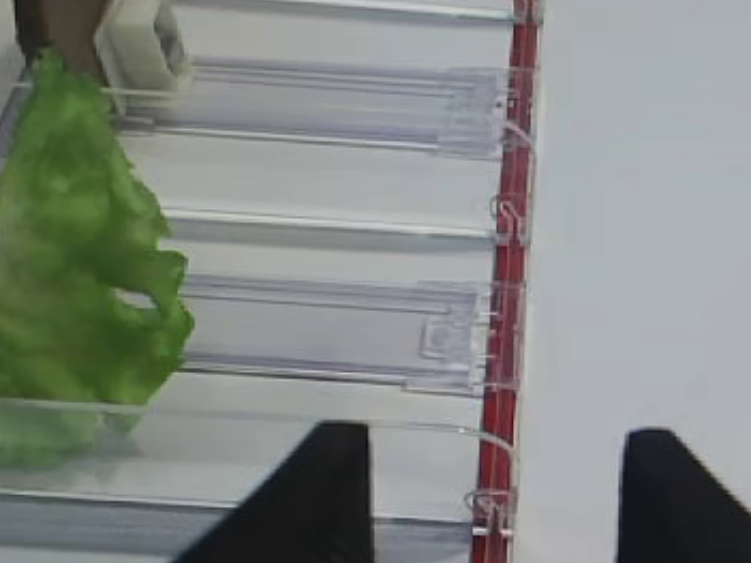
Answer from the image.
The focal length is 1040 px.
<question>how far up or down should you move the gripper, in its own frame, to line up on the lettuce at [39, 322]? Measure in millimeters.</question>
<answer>The TCP, moving up or down in gripper coordinates to center on the lettuce at [39, 322], needs to go 50 millimeters down.</answer>
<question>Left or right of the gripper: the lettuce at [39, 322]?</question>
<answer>For the lettuce at [39, 322], it's left.</answer>
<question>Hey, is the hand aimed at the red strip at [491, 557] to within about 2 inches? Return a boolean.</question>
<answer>False</answer>
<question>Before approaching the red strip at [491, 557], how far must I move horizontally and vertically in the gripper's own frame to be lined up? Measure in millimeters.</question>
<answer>Go 4 millimeters to the left and 116 millimeters down.</answer>
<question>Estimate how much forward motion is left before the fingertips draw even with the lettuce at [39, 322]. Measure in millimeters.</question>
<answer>152 millimeters in the pointing direction.</answer>
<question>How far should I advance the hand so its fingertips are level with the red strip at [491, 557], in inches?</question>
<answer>Looks like 5.4 inches.</answer>
